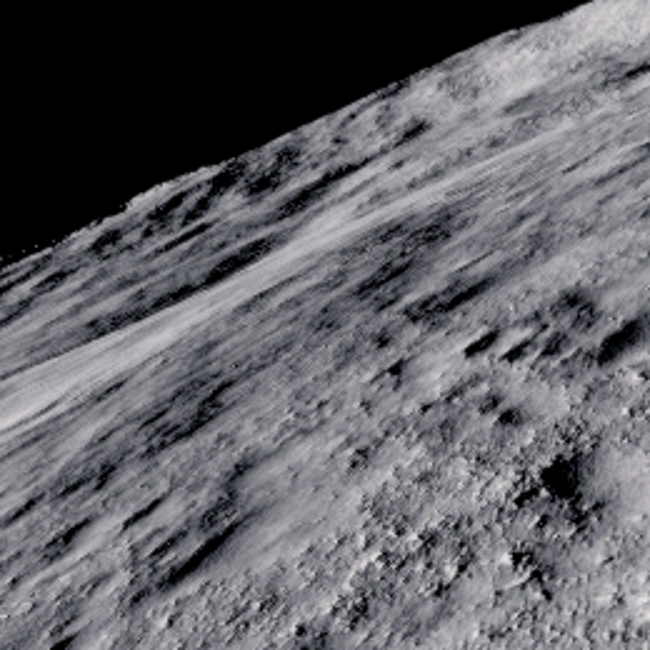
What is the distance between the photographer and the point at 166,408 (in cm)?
1283

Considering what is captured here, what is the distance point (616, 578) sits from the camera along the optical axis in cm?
414

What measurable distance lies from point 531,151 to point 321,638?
26.0 meters

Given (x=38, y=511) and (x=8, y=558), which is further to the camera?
(x=38, y=511)

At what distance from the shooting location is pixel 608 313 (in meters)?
7.99

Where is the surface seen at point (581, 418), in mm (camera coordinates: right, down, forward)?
(1963, 739, 6073)

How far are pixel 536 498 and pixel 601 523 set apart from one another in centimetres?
63

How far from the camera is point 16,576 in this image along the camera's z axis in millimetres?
8360

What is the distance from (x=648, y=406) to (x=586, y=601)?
216 cm

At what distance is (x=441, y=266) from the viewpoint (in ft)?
46.2

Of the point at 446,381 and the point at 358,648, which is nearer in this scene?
the point at 358,648

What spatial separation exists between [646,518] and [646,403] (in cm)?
152

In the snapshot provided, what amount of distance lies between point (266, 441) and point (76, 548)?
230 cm

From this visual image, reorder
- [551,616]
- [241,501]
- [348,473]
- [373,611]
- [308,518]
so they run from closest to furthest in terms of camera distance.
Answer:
[551,616], [373,611], [308,518], [348,473], [241,501]

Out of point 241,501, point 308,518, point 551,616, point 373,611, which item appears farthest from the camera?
point 241,501

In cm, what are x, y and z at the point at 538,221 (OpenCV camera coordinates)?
(376, -177, 1411)

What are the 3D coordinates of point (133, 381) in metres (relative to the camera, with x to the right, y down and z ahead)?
(-3.99, 1.24, 16.70)

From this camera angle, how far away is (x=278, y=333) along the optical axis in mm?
14610

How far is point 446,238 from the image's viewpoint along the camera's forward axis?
1674cm

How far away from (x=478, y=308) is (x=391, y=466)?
4047 mm

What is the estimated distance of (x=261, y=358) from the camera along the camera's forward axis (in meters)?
13.3

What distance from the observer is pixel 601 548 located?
14.6 ft

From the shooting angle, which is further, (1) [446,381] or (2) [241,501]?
(1) [446,381]
